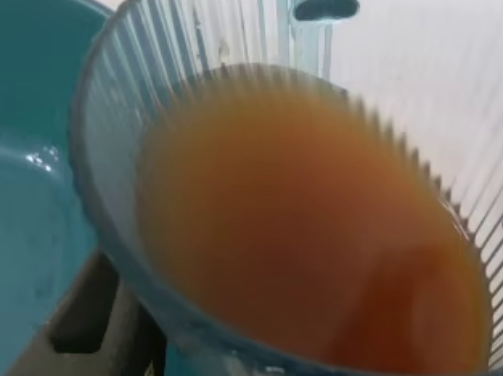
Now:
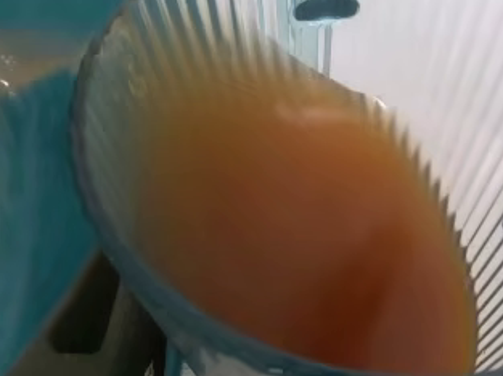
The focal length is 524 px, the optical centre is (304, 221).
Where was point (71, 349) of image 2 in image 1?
on the gripper
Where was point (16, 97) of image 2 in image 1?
[63, 181]
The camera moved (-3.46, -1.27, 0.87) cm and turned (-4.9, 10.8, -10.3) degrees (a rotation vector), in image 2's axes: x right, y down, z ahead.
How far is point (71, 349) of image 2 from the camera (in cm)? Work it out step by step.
Same point in image 1: it moves with the camera, so can't triangulate
Estimated depth ≈ 7.9 cm
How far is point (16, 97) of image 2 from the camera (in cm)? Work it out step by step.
Same point in image 1: (63, 181)
Lens distortion: small
With the camera's turn undone = (63, 181) rotated by (4.9, -10.8, 10.3) degrees = (-57, 70)
Shift in x = -57 - 16 = -73 px
Pixels from centre = -57 - 304 = -361 px
Depth = (focal length · move right - pixels from centre · move ahead) / shift = (524 · (-3.46) - (-361) · 0.87) / (-73) = (-1813.04 - (-314.07)) / (-73) = -1498.97 / (-73) = 20.5 cm
